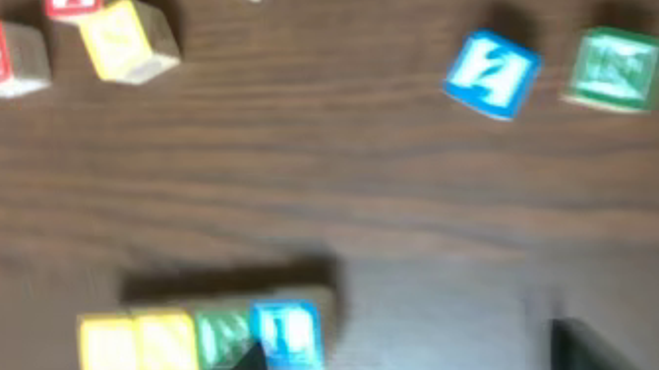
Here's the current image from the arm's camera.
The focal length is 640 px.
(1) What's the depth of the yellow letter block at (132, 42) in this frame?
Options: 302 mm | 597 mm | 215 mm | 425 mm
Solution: 302 mm
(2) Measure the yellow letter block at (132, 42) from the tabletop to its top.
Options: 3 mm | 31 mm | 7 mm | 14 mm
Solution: 31 mm
